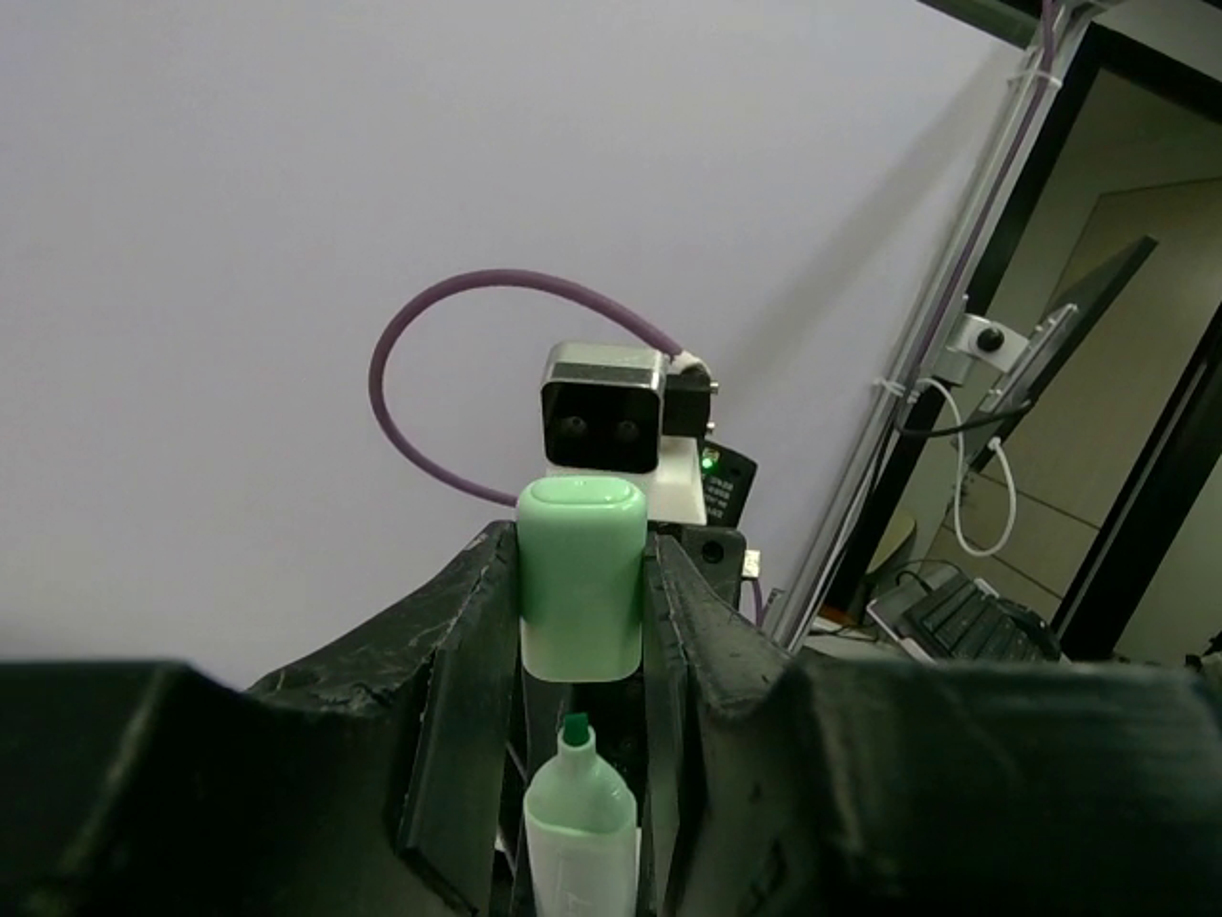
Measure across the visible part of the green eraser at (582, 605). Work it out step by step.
Actual size ~ 3.9 cm
Opposite edges: (582, 476), (582, 681)
Apparent size = 681 - 476 = 205 px
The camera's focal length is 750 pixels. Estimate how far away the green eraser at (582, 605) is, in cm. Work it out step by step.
Distance = focal length * actual size / apparent size = 750 * 3.9 / 205 = 14.3 cm
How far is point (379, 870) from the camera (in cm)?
5.7
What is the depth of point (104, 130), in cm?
64.1
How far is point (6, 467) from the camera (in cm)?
70.5
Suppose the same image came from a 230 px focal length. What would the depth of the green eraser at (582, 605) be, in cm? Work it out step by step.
Distance = focal length * actual size / apparent size = 230 * 3.9 / 205 = 4.4 cm
